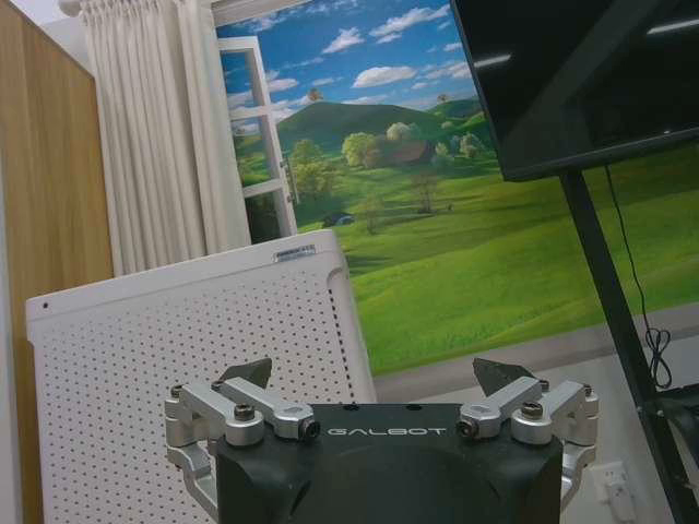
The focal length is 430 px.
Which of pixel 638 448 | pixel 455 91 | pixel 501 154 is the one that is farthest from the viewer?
pixel 455 91

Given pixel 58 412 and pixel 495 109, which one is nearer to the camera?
pixel 58 412

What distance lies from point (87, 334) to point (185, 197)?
1.751 feet

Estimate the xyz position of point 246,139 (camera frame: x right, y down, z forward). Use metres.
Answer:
(-0.328, -0.401, 1.344)

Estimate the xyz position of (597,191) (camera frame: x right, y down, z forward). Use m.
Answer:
(0.700, -0.215, 1.212)

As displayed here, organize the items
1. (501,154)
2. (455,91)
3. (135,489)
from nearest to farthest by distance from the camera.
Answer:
1. (135,489)
2. (501,154)
3. (455,91)

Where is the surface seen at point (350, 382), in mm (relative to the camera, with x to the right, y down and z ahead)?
(-2, 182, 678)

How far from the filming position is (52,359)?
71.9 centimetres

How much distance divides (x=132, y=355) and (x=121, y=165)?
0.703 m

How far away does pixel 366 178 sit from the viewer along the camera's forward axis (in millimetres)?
1284

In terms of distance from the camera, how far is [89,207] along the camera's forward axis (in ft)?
3.572

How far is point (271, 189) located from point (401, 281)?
0.480 m

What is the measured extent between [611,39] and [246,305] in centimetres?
104.3

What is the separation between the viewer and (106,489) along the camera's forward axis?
674mm

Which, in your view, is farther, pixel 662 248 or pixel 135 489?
pixel 662 248

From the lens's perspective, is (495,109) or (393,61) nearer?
(495,109)

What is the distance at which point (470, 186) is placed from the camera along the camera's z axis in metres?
1.250

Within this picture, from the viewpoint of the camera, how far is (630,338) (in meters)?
1.004

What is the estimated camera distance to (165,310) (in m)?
0.717

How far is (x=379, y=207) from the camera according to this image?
1263 mm

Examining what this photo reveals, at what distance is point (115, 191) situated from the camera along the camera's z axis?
3.846 feet

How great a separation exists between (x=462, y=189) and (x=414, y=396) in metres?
0.603

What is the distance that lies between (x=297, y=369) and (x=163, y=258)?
2.074 ft
